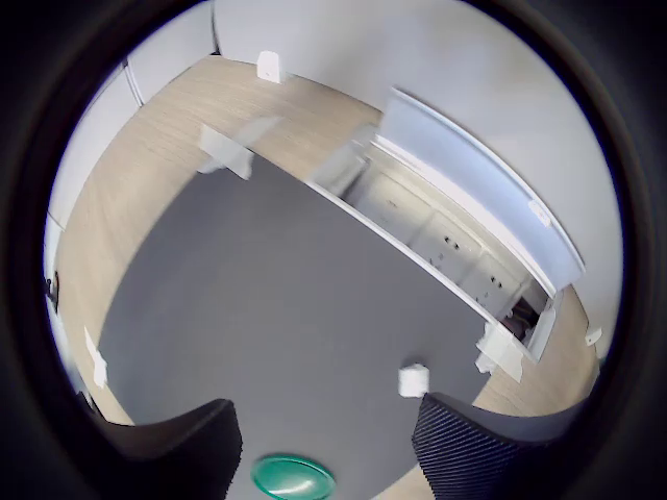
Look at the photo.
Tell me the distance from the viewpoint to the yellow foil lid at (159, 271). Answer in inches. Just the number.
not in the image
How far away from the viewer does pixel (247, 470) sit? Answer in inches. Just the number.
7.7
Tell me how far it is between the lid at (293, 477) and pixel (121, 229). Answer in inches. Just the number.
14.1
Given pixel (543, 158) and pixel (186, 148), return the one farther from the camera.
pixel (186, 148)
